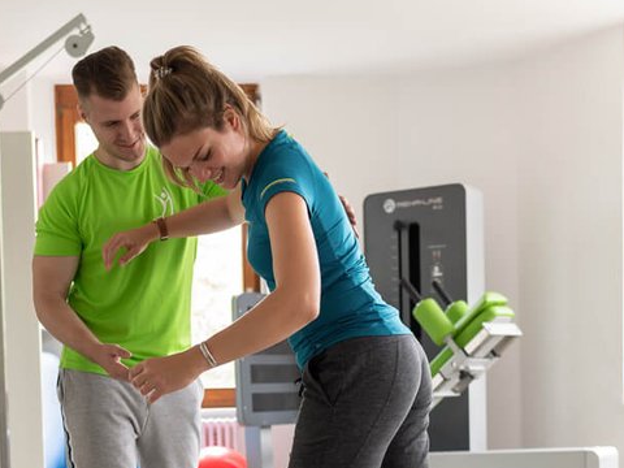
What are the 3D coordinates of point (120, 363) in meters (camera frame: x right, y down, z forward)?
(-0.37, 0.25, 2.14)

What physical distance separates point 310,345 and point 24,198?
1971 mm

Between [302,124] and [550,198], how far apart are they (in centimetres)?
136

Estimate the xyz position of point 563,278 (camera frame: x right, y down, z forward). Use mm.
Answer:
(1203, 215, 5326)

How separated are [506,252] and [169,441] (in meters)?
3.78

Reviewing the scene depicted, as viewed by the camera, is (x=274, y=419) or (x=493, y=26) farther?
(x=493, y=26)

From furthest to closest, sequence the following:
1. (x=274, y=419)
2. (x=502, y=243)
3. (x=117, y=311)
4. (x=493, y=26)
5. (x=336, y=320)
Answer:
(x=502, y=243)
(x=493, y=26)
(x=274, y=419)
(x=117, y=311)
(x=336, y=320)

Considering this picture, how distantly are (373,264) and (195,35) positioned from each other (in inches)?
53.9

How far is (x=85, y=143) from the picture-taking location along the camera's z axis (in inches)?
231

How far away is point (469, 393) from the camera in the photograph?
499cm

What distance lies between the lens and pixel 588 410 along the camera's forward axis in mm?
5138

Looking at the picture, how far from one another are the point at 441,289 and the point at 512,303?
127cm

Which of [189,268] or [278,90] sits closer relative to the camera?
[189,268]

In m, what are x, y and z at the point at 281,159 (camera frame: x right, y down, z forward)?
(-0.05, -0.12, 1.73)

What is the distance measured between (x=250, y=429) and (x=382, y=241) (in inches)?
63.7

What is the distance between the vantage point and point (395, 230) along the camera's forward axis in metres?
5.25

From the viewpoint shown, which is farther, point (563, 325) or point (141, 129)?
point (563, 325)

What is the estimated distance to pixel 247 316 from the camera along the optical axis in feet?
5.44

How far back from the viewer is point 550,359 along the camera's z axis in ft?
17.8

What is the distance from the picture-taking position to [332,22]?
15.5ft

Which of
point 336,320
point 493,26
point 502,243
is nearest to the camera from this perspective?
point 336,320

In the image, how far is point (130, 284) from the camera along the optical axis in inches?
87.9

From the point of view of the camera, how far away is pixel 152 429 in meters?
2.21
